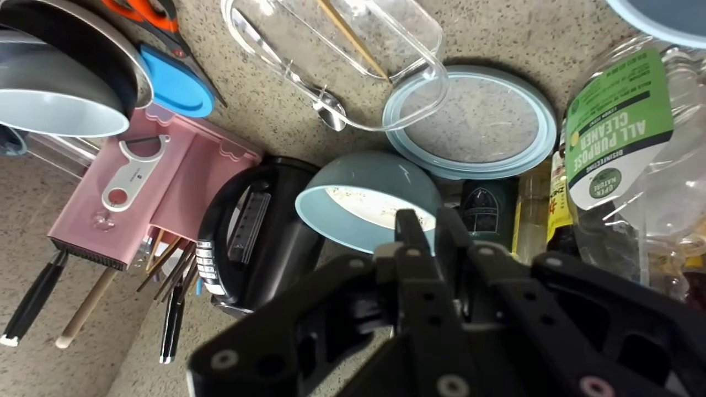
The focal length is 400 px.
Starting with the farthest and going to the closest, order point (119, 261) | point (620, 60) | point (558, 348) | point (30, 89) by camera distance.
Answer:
point (119, 261), point (30, 89), point (620, 60), point (558, 348)

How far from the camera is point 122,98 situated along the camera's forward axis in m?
0.48

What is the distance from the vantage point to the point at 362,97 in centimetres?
47.3

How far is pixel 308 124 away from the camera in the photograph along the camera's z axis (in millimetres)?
551

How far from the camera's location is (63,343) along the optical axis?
521mm

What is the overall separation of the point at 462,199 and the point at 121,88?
1.480 feet

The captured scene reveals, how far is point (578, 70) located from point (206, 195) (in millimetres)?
500

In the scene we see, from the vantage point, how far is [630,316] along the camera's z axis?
0.10 metres

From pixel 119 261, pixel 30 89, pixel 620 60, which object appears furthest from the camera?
pixel 119 261

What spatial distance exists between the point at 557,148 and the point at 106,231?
566 millimetres

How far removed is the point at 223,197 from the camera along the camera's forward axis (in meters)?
0.55

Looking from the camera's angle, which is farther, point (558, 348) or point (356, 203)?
point (356, 203)

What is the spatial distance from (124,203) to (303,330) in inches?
21.04

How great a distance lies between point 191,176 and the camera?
1.986 ft

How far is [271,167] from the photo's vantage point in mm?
630

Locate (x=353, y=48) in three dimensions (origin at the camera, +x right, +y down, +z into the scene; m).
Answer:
(-0.002, -0.152, 0.408)

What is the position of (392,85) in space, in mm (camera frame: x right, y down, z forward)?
(41, -124, 440)

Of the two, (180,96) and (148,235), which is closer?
(180,96)

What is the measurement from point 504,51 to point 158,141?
478mm

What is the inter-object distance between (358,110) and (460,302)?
38.8 cm

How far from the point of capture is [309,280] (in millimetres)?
113

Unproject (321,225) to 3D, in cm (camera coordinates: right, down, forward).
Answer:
(-5.2, 4.1, 62.9)

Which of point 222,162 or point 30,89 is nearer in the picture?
point 30,89
